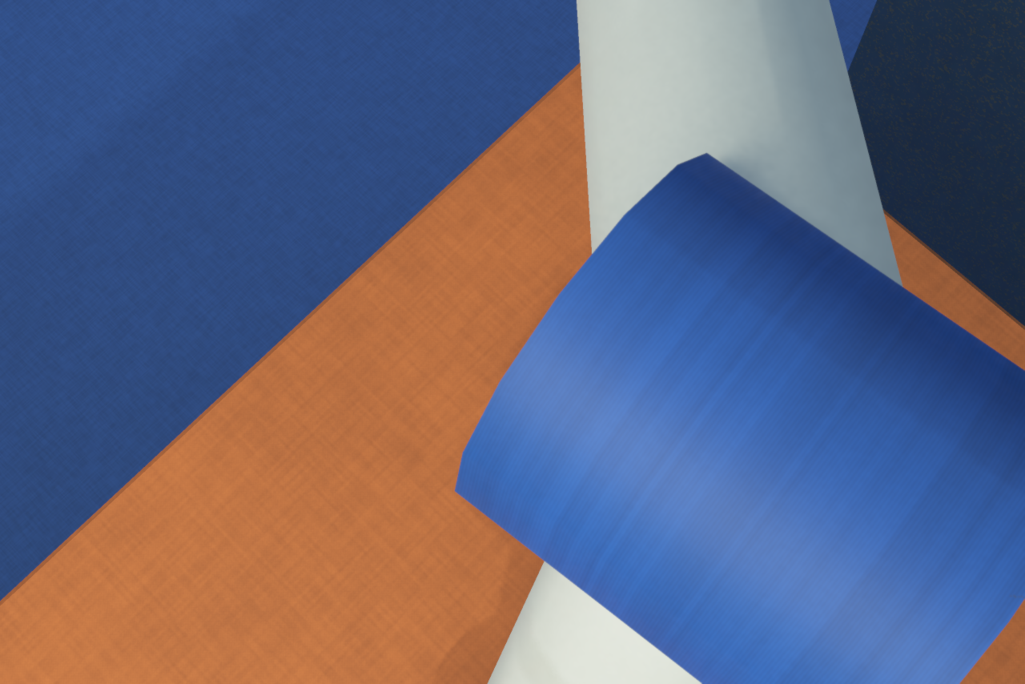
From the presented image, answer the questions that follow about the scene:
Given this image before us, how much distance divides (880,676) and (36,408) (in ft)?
3.565

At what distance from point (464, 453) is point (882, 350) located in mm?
48

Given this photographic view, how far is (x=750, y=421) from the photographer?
15.1cm

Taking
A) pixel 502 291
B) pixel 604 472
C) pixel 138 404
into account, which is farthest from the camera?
pixel 138 404

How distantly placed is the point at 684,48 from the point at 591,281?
58 millimetres

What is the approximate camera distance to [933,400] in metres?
0.153

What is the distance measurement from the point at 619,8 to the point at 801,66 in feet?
0.103

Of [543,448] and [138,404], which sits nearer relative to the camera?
[543,448]

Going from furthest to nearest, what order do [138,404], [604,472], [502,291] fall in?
1. [138,404]
2. [502,291]
3. [604,472]

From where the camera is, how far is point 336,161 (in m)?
1.216

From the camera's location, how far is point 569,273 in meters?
0.497

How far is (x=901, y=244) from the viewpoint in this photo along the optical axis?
498 mm

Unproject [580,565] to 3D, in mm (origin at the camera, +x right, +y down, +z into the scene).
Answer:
(8, 25, 166)

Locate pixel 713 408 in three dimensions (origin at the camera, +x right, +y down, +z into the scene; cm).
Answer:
(2.1, 0.7, 15.2)

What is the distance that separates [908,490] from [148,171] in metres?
1.132

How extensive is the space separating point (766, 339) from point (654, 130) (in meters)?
0.049

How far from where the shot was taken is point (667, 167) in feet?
0.614

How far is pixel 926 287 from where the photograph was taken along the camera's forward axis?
0.493 metres

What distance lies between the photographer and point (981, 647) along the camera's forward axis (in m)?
0.145

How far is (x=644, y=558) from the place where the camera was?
158 mm

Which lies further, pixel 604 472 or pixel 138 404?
pixel 138 404

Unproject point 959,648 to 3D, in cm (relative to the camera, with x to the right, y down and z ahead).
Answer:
(4.5, 3.1, 14.6)
